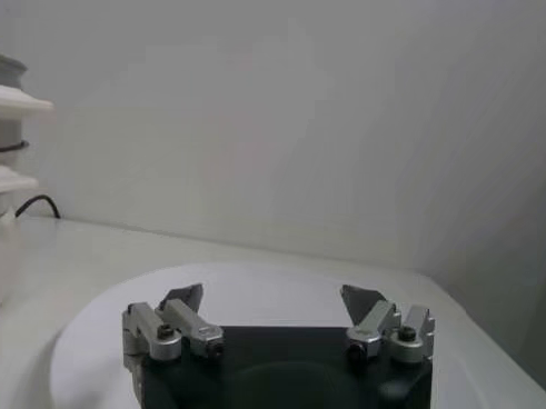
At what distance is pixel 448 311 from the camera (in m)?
0.470

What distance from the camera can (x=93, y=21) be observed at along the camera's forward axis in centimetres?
55.3

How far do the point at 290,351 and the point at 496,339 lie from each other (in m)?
0.631

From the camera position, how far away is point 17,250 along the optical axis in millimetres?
337

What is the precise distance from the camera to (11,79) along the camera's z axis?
285 millimetres

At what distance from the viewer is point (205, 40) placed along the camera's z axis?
547 millimetres

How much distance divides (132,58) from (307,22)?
27.3 cm

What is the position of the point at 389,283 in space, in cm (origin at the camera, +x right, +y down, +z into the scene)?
(16.9, 11.5, 53.5)

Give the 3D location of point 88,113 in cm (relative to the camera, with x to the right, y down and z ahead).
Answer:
(-30.0, -14.7, 57.5)

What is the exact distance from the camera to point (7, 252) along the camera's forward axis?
0.312 metres

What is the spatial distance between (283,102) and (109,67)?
28.1 centimetres

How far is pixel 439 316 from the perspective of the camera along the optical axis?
0.454 meters

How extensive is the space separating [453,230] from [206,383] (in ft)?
1.832

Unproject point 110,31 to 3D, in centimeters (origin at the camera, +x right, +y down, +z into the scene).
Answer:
(-25.4, -26.9, 55.4)

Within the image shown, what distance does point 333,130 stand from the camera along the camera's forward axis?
561 millimetres

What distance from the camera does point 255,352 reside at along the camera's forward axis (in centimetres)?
14.5

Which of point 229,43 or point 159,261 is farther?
point 229,43

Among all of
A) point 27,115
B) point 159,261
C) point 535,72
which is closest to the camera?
point 27,115

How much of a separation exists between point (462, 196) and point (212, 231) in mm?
398

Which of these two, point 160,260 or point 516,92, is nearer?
point 160,260

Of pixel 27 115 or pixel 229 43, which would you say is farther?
pixel 229 43

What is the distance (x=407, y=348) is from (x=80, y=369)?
0.214 m

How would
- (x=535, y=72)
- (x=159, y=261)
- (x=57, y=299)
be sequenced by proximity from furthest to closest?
1. (x=535, y=72)
2. (x=159, y=261)
3. (x=57, y=299)
